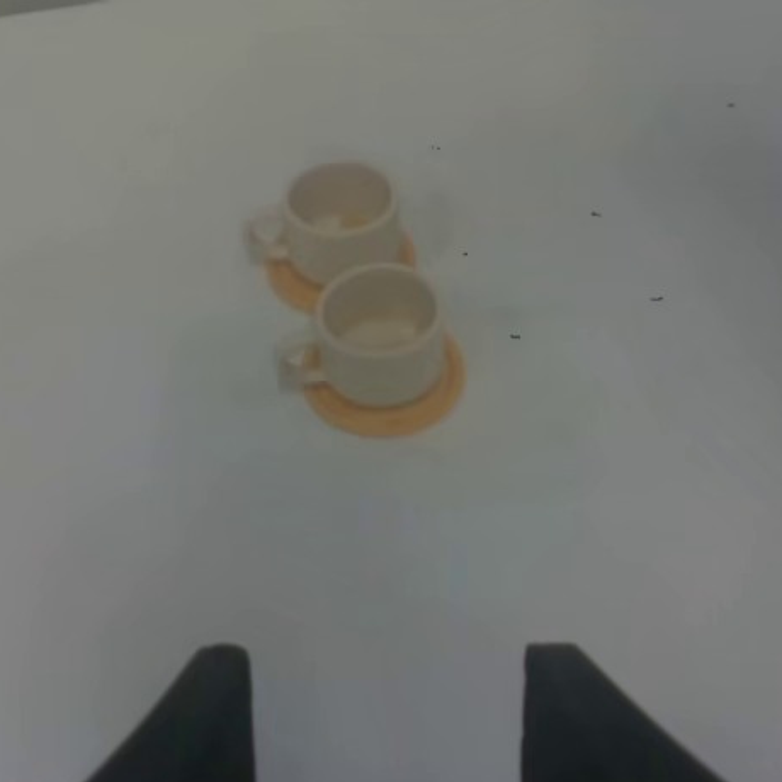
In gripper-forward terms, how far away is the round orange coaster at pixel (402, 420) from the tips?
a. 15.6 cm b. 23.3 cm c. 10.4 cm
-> b
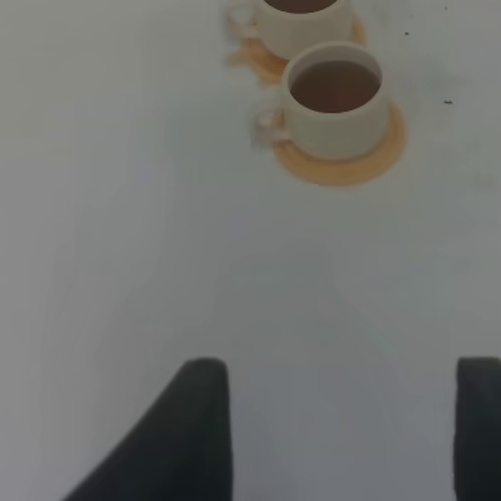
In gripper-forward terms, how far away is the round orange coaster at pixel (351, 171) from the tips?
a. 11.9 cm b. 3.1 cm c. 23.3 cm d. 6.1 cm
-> c
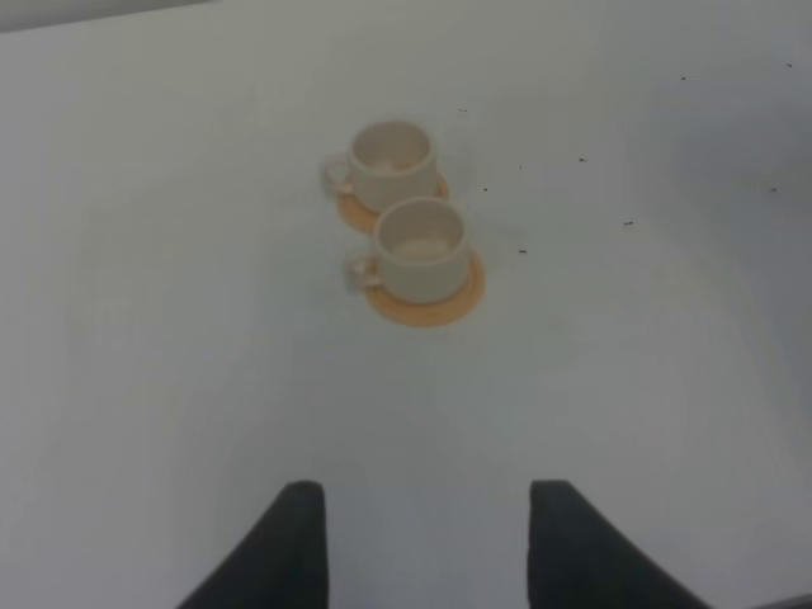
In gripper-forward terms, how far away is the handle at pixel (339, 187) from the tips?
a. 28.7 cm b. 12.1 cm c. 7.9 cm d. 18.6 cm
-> a
